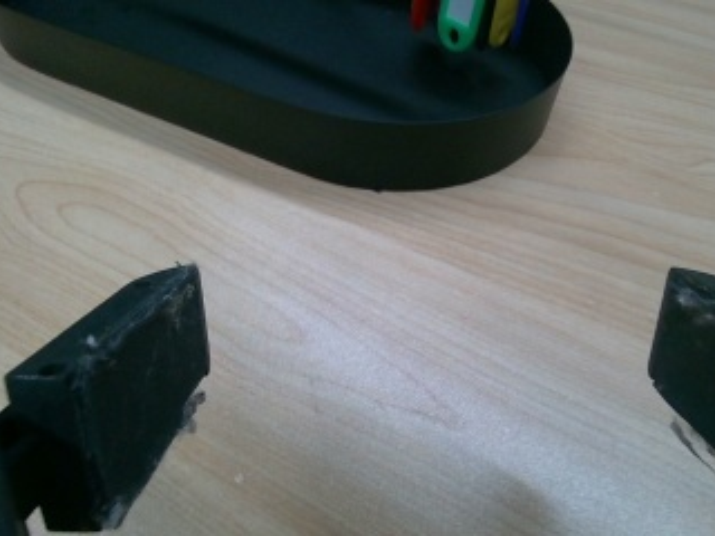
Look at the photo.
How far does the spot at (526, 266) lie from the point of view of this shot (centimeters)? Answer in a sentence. It's about 16.2 centimeters away.
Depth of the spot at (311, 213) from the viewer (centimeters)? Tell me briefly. Looks like 17.6 centimeters.
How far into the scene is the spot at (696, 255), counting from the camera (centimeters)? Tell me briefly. About 16.6 centimeters.
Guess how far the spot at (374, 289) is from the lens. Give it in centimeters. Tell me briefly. Roughly 15.5 centimeters.
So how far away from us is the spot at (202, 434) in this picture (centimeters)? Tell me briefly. 12.6 centimeters from the camera.
